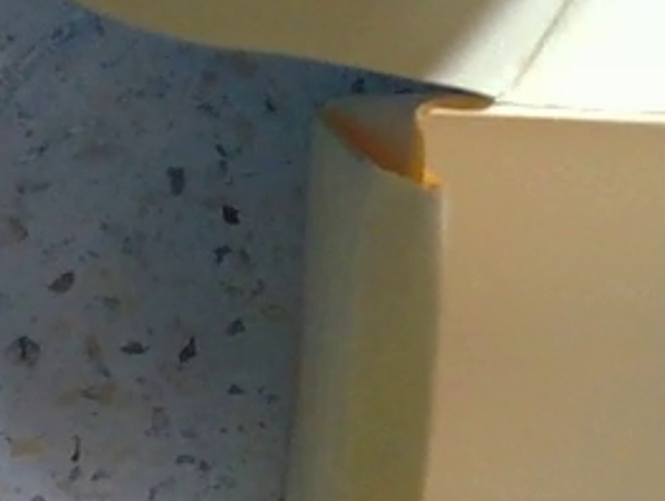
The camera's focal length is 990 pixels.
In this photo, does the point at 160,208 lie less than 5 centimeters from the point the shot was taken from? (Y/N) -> N
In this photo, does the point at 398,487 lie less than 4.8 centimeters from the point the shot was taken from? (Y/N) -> N
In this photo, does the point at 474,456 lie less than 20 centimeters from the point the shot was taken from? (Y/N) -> Y
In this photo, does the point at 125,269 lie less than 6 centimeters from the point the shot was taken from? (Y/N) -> N
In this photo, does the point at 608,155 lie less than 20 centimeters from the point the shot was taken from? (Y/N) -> Y
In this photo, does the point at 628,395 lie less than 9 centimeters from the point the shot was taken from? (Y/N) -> N
